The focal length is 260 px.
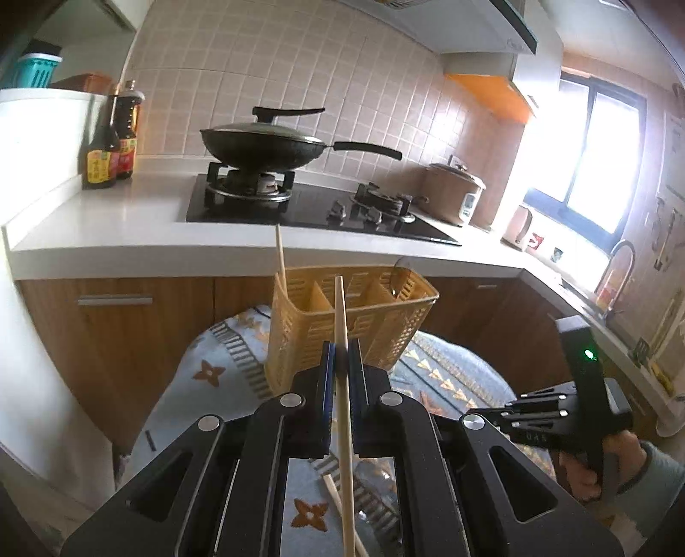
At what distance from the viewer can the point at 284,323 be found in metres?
0.238

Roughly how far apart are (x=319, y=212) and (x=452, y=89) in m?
1.040

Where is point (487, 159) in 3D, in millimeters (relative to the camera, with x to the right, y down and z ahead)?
(867, -745, 1274)

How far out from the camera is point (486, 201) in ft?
4.340

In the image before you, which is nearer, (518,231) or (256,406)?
(256,406)

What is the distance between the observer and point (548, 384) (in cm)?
74.7

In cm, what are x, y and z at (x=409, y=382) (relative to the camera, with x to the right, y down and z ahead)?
(10.0, 14.8, 36.7)

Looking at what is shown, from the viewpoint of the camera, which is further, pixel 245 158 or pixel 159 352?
pixel 245 158

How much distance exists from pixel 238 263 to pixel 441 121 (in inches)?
46.45

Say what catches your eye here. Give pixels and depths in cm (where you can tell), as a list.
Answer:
- sink tap [631,263]
- white counter [128,214]: 33.9 cm
- pale wooden chopstick [342,317]
- rice cooker [453,193]: 99.7 cm
- yellow slotted utensil basket [385,325]: 28.0 cm
- clear plastic utensil [398,277]

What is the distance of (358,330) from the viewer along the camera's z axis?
0.259 metres

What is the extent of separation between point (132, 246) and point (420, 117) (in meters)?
1.177

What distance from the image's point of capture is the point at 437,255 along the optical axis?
577 mm

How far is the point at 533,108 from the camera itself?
76.3 centimetres

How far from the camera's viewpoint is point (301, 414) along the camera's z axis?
7.5cm

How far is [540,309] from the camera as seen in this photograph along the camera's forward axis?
0.804 meters

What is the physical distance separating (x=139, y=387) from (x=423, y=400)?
0.546 m

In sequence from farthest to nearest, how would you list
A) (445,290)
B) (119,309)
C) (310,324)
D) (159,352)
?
(445,290), (159,352), (119,309), (310,324)
